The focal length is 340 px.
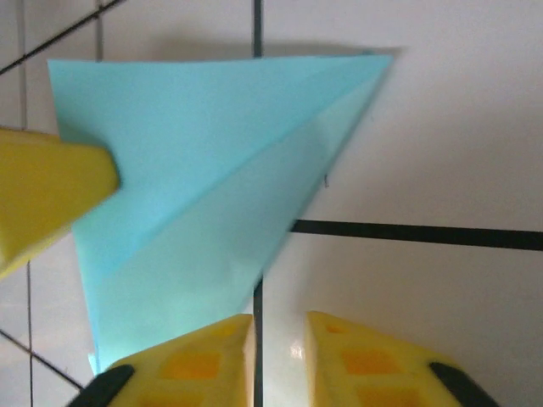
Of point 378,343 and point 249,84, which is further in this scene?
point 249,84

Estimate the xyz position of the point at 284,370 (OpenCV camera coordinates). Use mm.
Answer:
(4, 52, 106)

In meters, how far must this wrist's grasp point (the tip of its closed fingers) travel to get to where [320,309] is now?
0.014

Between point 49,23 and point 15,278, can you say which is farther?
point 15,278

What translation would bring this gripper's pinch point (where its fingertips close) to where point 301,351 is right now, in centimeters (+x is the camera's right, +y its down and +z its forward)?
(0.7, 1.0, 0.9)

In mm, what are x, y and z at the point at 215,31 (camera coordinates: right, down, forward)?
(-20, -63, 119)

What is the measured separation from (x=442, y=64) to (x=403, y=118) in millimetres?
14

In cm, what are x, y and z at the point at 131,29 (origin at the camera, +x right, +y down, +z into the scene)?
(-6.3, -8.0, 14.9)

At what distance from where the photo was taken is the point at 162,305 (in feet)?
0.437

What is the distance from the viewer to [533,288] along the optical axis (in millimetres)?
69

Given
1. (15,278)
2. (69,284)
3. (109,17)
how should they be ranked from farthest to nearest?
(15,278) → (69,284) → (109,17)

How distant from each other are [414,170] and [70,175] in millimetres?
96

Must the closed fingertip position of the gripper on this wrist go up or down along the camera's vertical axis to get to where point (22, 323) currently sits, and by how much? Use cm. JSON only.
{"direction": "down", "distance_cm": 4.9}

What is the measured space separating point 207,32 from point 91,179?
6.6 centimetres

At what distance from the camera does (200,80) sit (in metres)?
0.113

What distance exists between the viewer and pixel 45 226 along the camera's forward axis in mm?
92

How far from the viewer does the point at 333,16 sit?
9.3 centimetres

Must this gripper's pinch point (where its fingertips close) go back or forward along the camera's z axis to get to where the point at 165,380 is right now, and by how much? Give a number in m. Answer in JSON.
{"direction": "back", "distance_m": 0.033}

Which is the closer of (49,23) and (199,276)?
(199,276)

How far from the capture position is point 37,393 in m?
0.225

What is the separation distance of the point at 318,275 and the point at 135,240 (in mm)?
77

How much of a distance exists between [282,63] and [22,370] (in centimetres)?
28.2

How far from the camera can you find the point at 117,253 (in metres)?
0.139

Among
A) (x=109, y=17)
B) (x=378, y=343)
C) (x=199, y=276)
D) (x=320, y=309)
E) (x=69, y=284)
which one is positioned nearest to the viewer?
(x=378, y=343)

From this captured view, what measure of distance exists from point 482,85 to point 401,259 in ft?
0.143

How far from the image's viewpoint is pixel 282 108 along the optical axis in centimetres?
10.1

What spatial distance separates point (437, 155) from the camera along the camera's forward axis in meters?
0.079
